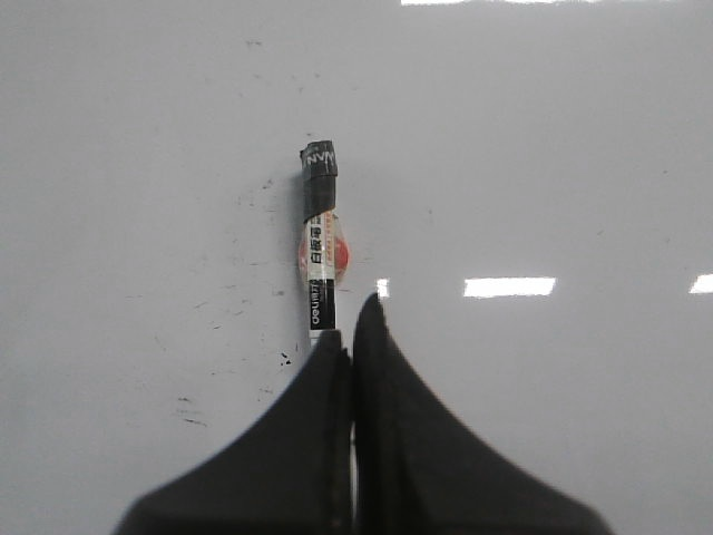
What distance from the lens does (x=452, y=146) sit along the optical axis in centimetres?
34.8

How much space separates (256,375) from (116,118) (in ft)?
0.60

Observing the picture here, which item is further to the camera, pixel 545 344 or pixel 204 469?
pixel 545 344

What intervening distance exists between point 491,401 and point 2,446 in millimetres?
283

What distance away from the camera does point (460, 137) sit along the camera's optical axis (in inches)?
13.73

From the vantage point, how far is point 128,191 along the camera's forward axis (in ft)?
1.11

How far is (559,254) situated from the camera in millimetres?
339

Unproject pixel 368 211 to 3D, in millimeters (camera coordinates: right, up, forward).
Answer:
(7, 20, 340)

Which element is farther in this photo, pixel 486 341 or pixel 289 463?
pixel 486 341

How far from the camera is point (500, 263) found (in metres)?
0.34

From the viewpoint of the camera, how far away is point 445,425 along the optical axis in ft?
0.27

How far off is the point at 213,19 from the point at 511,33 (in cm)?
19.4

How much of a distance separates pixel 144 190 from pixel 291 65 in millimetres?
121

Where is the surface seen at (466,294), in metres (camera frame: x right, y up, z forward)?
(0.066, -0.032, 0.334)

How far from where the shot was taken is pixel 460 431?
8.0cm

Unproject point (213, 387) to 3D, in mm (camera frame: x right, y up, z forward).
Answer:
(-84, -84, 321)

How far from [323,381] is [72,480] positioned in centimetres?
28.8

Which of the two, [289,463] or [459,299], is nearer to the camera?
[289,463]

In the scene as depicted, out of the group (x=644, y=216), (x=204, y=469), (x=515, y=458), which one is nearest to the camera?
(x=204, y=469)

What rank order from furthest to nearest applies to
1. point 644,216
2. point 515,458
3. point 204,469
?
point 644,216 → point 515,458 → point 204,469

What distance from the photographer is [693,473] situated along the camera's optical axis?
31.7 cm

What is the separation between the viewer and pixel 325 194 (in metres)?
0.31

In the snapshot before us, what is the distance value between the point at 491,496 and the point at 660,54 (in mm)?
380
